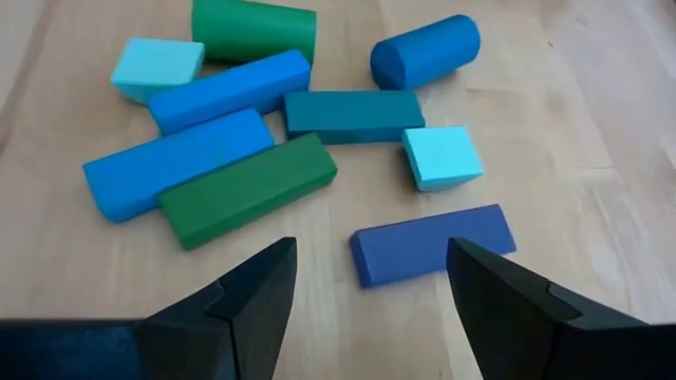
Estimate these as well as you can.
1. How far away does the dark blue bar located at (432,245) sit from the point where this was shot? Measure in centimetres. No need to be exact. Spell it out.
Fifteen centimetres.
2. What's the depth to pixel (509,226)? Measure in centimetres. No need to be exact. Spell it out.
Eighteen centimetres.
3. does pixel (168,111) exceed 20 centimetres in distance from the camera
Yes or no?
No.
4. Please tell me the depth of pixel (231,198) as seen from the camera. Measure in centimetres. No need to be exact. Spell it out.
Fourteen centimetres.
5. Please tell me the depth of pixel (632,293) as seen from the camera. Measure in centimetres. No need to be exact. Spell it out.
Eighteen centimetres.
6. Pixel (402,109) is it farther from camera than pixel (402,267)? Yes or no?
Yes.
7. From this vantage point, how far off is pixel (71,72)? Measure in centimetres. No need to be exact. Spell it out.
Seventeen centimetres.
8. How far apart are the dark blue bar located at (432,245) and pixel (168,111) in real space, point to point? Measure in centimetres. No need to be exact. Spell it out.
Thirteen centimetres.
